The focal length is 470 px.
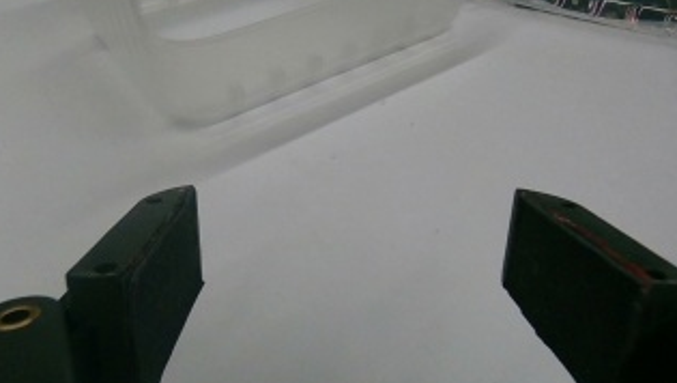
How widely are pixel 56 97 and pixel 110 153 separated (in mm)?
56

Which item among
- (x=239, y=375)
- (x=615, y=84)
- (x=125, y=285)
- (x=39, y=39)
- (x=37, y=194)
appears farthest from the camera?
(x=615, y=84)

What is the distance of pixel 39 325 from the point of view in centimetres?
6.1

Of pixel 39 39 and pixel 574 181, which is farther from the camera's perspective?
pixel 39 39

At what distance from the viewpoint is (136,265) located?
0.226ft

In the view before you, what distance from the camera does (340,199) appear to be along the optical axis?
21.3 cm

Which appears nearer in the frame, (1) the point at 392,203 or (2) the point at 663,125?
(1) the point at 392,203

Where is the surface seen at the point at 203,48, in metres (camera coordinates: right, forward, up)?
(-0.059, 0.199, 0.062)

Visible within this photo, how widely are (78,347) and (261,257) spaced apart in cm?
12.2

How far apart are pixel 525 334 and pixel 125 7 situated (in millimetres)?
204

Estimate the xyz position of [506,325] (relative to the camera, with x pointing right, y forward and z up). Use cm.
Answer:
(6.2, 17.9, -5.0)

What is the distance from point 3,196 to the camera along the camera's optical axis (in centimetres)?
19.2

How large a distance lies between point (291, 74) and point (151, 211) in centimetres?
17.4

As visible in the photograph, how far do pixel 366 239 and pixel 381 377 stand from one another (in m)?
0.058

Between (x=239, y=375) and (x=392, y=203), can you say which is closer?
(x=239, y=375)

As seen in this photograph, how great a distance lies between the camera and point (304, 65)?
0.249 m

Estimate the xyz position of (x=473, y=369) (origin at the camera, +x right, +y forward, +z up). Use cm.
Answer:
(4.7, 16.6, -6.2)

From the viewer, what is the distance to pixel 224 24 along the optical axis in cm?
30.2

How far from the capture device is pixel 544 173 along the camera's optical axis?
0.240 meters

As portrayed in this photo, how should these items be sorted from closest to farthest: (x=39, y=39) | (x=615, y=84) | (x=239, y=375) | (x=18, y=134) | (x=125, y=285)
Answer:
(x=125, y=285) < (x=239, y=375) < (x=18, y=134) < (x=39, y=39) < (x=615, y=84)

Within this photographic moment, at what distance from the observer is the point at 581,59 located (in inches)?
12.66

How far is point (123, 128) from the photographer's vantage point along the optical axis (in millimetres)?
228
